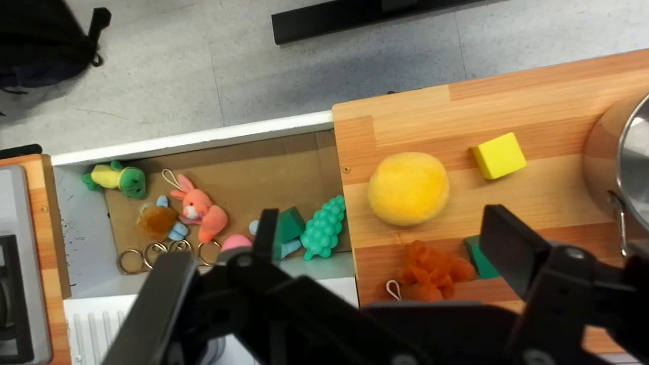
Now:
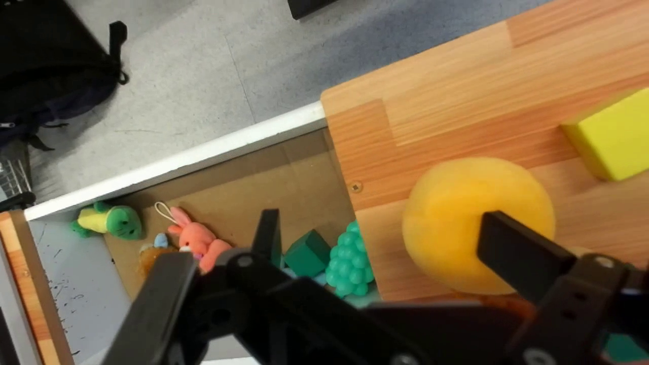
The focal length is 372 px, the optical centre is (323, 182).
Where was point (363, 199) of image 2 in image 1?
[349, 178]
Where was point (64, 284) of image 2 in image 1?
[71, 225]
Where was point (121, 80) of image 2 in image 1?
[95, 62]
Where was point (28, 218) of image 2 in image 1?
[53, 163]
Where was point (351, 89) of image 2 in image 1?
[353, 106]
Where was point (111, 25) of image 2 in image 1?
[96, 10]
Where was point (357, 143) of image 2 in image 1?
[351, 141]
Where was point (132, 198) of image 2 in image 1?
[142, 163]
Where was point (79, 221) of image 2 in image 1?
[92, 174]
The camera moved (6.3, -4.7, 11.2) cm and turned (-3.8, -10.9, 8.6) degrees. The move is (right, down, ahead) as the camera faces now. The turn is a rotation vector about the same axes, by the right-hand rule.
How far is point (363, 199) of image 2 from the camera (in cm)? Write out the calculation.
Match in image 1: (349, 178)
Lens distortion: small
Without the rotation = (349, 178) rotated by (3.8, 10.9, -8.6) degrees = (419, 143)
Shift in x = 419 - 363 = 56 px
Pixels from centre = 419 - 323 = 96 px
Depth = (focal length * move right - pixels from centre * move ahead) / shift = (372 * 6.3 - 96 * 11.2) / 56 = (2343.6 - 1075.2) / 56 = 1268.4 / 56 = 22.7 cm
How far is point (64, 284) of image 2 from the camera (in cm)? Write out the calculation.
Match in image 1: (71, 225)
Lens distortion: small
Without the rotation = (71, 225) rotated by (3.8, 10.9, -8.6) degrees = (171, 226)
Shift in x = 171 - 64 = 107 px
Pixels from centre = 171 - 323 = -152 px
Depth = (focal length * move right - pixels from centre * move ahead) / shift = (372 * 6.3 - (-152) * 11.2) / 107 = (2343.6 - (-1702.4)) / 107 = 4046 / 107 = 37.8 cm
